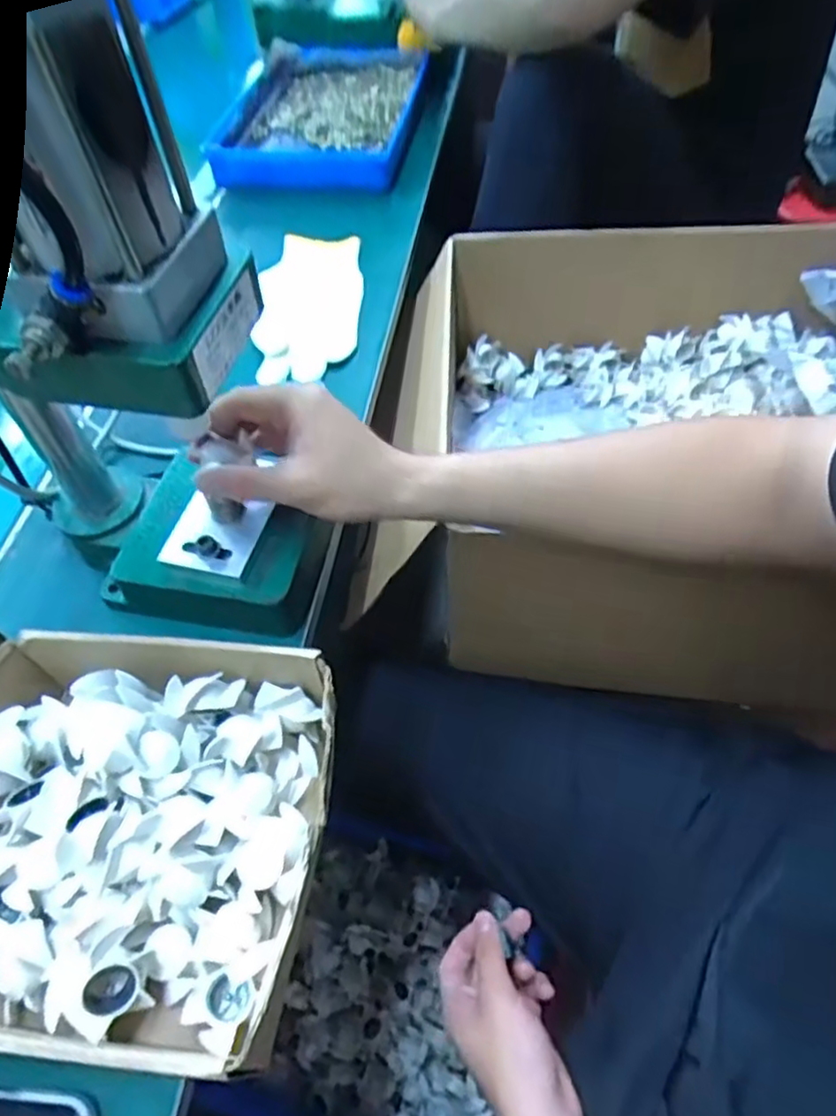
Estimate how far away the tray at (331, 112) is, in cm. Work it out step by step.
Edges: (205, 144), (407, 150)
Actual span ~ 28.3 cm
Apparent span = sqrt((407 - 205)**2 + (150 - 144)**2) = 202 px
Focal length ~ 670 px
Depth = focal length * actual span / apparent span = 670 * 28.3 / 202 = 93.9 cm
